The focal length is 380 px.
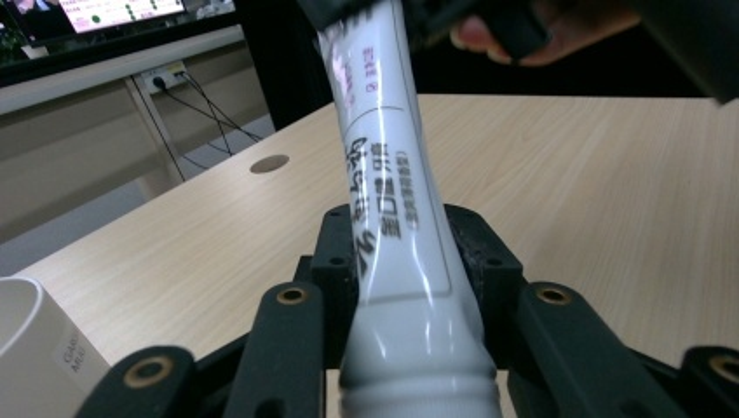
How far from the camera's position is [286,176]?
419 millimetres

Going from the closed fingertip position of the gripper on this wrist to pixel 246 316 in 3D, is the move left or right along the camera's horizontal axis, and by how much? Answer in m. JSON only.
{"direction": "left", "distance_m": 0.091}

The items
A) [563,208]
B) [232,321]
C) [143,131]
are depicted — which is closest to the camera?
[232,321]

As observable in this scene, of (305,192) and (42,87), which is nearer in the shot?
(305,192)

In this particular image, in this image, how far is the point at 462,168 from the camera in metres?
0.357

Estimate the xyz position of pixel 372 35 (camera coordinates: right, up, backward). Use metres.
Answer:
(0.001, 0.044, -0.095)

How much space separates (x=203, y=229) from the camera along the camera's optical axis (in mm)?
359

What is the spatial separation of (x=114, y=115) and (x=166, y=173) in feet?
0.925

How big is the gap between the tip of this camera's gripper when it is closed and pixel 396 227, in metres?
0.038

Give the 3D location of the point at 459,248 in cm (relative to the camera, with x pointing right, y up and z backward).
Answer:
(2.0, -0.9, -8.5)

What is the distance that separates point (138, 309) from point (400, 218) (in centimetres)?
27.4

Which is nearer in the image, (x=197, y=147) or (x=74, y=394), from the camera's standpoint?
(x=74, y=394)

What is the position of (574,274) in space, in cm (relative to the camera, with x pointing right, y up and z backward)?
(12.1, -3.9, -22.3)

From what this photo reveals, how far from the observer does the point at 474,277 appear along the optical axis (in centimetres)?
7.7

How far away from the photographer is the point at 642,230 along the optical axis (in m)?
0.241

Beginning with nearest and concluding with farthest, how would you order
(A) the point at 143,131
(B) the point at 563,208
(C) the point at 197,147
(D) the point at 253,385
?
(D) the point at 253,385 → (B) the point at 563,208 → (A) the point at 143,131 → (C) the point at 197,147

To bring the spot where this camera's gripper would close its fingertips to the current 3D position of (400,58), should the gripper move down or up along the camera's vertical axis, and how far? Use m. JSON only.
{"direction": "up", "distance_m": 0.045}

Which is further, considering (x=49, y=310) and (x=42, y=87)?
(x=42, y=87)

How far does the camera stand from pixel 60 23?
137.7 centimetres

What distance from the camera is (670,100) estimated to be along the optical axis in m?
0.392

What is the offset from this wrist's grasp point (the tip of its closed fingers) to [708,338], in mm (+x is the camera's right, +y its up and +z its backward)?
(149, -53, -62)

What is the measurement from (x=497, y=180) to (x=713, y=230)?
0.473 feet

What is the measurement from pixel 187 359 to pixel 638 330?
8.17 inches

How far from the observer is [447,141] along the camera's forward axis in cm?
41.1

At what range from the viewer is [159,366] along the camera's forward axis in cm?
6.1

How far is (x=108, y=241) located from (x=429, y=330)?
0.412m

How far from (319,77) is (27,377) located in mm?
1394
